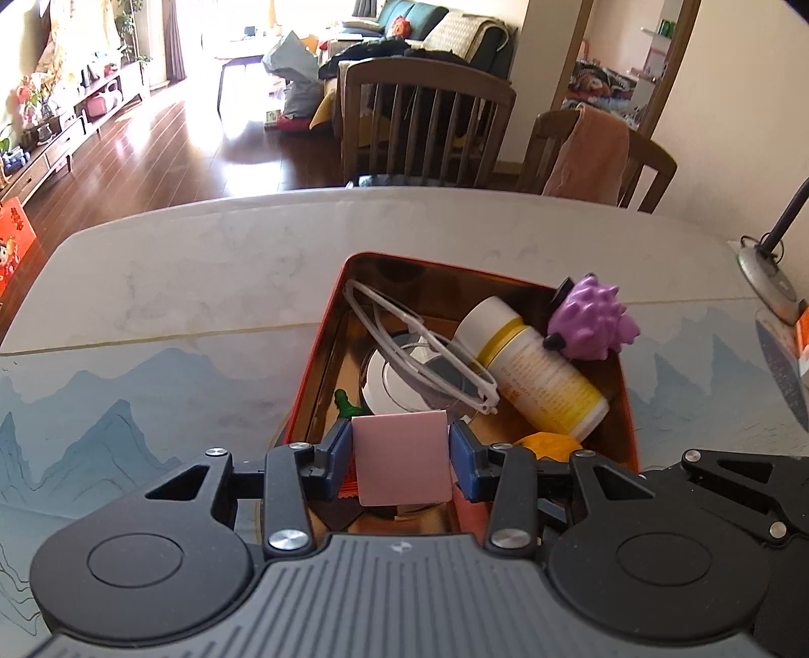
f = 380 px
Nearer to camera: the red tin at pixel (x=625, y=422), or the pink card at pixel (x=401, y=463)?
The pink card sits closer.
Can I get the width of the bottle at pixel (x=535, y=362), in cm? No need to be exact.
Close to 4 centimeters.
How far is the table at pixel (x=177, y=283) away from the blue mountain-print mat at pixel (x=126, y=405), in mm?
117 millimeters
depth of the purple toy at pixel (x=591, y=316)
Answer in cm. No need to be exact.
It's 19 centimeters away.
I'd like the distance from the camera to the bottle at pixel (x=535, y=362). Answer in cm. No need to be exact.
I'd say 21 centimeters.
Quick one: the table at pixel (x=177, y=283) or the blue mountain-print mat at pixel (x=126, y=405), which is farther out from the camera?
The table.
